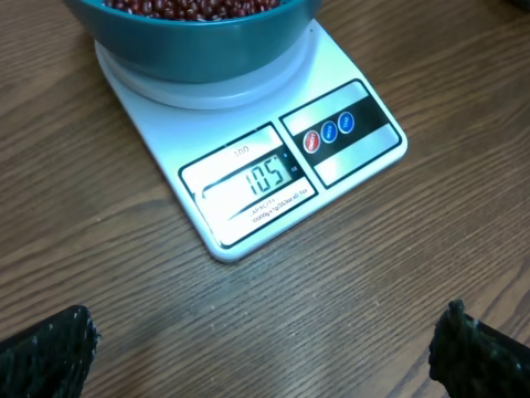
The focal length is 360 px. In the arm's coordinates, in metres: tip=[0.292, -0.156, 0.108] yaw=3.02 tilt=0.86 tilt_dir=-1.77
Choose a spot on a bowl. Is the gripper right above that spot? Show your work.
Bowl: pixel (187, 51)
Going straight down, the gripper lands at: (250, 338)
Gap right in the picture ≈ -0.036 m
Gap up in the picture ≈ 0.121 m
Picture right, in the arm's axes = (cos(yaw), sin(yaw)) = (cos(3.02), sin(3.02)) = (-0.993, 0.121)
Picture up, in the arm's axes = (-sin(yaw), cos(yaw)) = (-0.121, -0.993)
Move = gap right * picture right + gap up * picture up = -0.036 * (-0.993, 0.121) + 0.121 * (-0.121, -0.993) = (0.021, -0.125) m
Goal = tip + move = (0.292, -0.156) + (0.021, -0.125) = (0.313, -0.281) m
Distance to move = sqrt(0.021^2 + (-0.125)^2) = 0.127 m
Lined up (within 0.02 m)? 0.127 >= 0.02, so no
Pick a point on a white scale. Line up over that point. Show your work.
White scale: pixel (265, 139)
Going straight down, the gripper lands at: (250, 338)
Gap right in the picture ≈ 0.005 m
Gap up in the picture ≈ 0.115 m
Picture right, in the arm's axes = (cos(yaw), sin(yaw)) = (cos(3.02), sin(3.02)) = (-0.993, 0.121)
Picture up, in the arm's axes = (-sin(yaw), cos(yaw)) = (-0.121, -0.993)
Move = gap right * picture right + gap up * picture up = 0.005 * (-0.993, 0.121) + 0.115 * (-0.121, -0.993) = (-0.019, -0.114) m
Goal = tip + move = (0.292, -0.156) + (-0.019, -0.114) = (0.273, -0.270) m
Distance to move = sqrt((-0.019)^2 + (-0.114)^2) = 0.116 m
Lined up to begin with (within 0.02 m)? 0.116 >= 0.02, so no
